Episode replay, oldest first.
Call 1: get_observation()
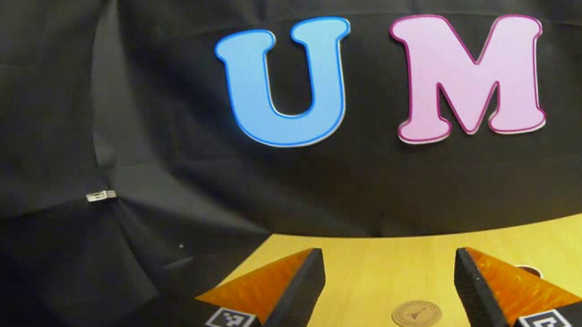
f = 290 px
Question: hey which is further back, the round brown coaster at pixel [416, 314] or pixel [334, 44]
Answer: Pixel [334, 44]

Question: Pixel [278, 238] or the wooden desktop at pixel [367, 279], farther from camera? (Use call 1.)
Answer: Pixel [278, 238]

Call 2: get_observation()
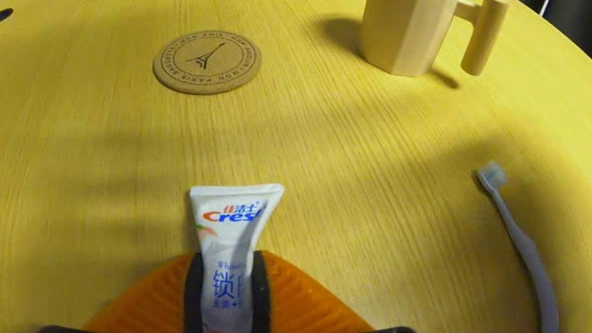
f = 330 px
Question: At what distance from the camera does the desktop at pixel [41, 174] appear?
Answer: 0.162 m

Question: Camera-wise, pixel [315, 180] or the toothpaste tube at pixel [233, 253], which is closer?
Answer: The toothpaste tube at pixel [233, 253]

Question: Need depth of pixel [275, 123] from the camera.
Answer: 0.217 m

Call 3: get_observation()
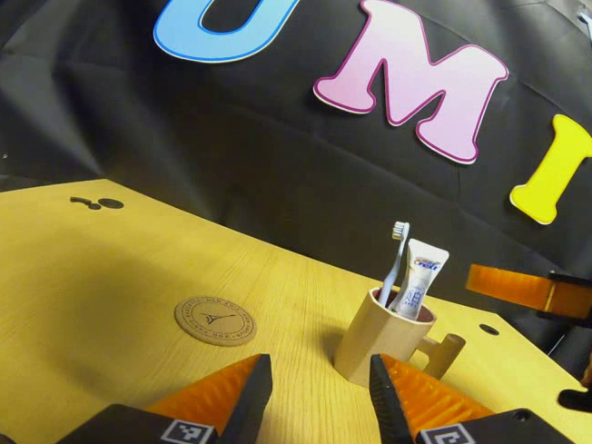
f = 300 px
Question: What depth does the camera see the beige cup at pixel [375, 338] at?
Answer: 0.251 m

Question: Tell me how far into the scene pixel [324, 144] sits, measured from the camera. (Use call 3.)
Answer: 0.535 m

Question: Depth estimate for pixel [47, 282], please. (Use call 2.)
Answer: 0.125 m

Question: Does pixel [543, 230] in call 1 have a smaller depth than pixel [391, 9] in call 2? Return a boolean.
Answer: False

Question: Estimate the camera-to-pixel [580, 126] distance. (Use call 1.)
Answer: 0.423 m

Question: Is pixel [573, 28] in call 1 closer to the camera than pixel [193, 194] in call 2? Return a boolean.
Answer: False

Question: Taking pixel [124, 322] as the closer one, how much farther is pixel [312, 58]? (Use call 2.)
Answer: 0.187 m

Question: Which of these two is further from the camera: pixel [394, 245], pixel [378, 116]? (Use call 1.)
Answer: Pixel [394, 245]

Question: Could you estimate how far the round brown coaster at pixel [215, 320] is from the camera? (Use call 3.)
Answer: 0.297 m

